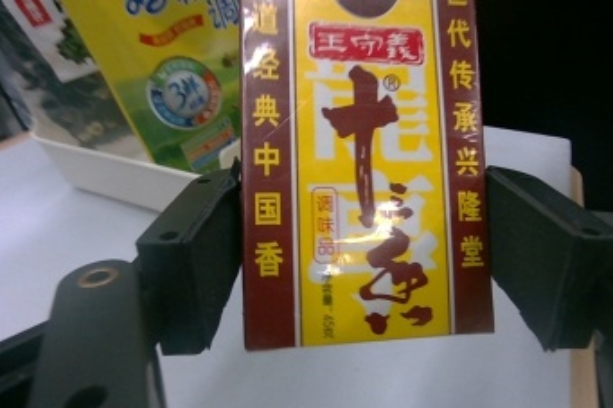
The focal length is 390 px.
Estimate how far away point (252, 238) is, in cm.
9.2
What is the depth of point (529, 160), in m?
0.32
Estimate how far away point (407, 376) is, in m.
0.17
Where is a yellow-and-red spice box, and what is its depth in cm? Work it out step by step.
Pixel: (365, 247)
Edge pixels: (242, 175), (483, 166)
Size in pixels = √((483 − 242)² + (175 − 166)²) = 241 px
Physical size ≈ 6.0 cm
Distance = focal length × physical size / size in pixels = 390 × 6.0 / 241 = 9.7 cm
